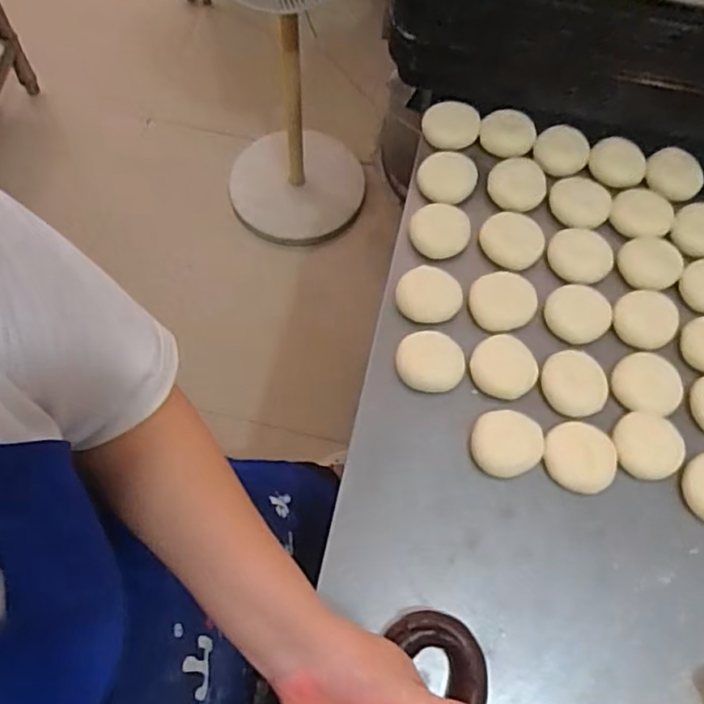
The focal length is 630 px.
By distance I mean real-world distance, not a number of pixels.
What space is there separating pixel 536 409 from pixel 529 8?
41.0 centimetres

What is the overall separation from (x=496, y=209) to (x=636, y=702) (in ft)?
1.666

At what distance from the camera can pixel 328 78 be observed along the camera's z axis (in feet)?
5.265

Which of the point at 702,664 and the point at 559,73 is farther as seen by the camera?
the point at 559,73

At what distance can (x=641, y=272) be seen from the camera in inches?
27.97

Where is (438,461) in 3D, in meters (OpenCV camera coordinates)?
(0.083, 0.106, 0.608)

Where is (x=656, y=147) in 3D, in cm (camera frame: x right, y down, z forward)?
(36.2, -24.1, 78.3)

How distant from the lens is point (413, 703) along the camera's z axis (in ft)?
1.255

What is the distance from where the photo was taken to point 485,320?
676 millimetres

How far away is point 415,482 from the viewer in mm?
598

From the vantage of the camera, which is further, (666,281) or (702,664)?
(666,281)

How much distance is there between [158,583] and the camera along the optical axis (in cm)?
42.8

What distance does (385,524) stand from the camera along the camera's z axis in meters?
0.579

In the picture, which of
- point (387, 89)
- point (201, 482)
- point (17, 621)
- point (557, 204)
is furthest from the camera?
point (387, 89)

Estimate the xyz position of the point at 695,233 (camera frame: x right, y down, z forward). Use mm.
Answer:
(379, -130, 724)

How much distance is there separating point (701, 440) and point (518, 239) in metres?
0.279

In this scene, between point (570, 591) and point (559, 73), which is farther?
point (559, 73)

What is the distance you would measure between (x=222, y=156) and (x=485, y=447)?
1.420 meters

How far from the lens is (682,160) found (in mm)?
753

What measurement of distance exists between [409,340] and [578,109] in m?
0.363

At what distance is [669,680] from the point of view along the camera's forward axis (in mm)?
536

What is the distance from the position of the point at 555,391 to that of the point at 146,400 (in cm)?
40.6

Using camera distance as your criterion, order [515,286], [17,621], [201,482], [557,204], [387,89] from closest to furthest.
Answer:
[17,621] < [201,482] < [515,286] < [557,204] < [387,89]
